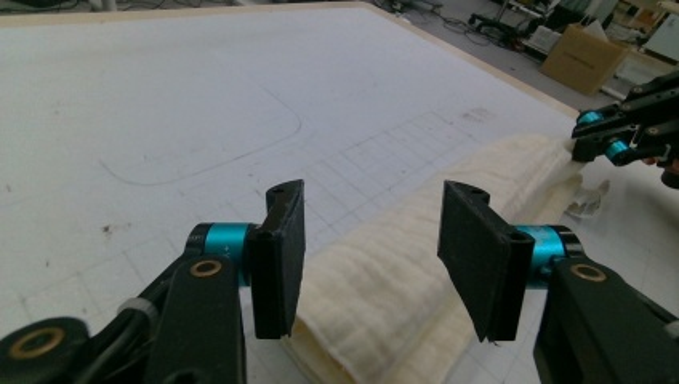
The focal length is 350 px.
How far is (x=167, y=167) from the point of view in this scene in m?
0.217

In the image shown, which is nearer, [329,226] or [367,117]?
[329,226]

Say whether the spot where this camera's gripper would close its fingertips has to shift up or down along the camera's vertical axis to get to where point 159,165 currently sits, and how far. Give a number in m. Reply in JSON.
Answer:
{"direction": "up", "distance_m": 0.024}

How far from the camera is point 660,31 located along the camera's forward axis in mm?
3301

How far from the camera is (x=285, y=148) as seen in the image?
0.259 m

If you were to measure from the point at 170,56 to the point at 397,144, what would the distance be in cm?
22.0

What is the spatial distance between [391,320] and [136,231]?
0.136 m

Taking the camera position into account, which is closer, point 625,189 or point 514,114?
point 625,189

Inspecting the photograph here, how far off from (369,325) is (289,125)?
7.36 inches

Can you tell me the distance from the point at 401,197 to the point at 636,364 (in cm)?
20.3

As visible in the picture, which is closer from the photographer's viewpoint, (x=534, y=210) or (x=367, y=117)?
(x=534, y=210)

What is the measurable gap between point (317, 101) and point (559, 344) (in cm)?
28.4

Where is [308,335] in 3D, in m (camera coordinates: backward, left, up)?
(-0.131, 0.012, -0.054)

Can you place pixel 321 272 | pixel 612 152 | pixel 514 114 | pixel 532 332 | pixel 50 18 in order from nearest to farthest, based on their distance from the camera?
pixel 321 272 → pixel 532 332 → pixel 612 152 → pixel 50 18 → pixel 514 114

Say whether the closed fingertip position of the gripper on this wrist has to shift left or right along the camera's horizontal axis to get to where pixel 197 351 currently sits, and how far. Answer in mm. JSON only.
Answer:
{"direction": "left", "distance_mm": 30}

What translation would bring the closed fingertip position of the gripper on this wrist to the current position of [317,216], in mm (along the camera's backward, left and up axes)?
(-104, 23, -8)

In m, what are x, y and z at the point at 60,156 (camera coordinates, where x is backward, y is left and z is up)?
(-0.203, 0.165, 0.021)

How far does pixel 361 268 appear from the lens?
0.162m

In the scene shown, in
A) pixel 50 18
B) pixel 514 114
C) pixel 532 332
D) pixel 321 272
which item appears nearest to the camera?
pixel 321 272

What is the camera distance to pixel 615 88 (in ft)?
9.623

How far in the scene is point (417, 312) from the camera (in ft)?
0.494

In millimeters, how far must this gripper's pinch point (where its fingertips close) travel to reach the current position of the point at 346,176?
139

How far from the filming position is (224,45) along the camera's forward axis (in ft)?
1.166

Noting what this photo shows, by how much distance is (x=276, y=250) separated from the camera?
74mm

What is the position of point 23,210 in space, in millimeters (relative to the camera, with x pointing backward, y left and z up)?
(-173, 159, -9)

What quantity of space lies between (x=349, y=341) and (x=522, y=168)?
0.625 feet

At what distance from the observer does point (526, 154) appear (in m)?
0.267
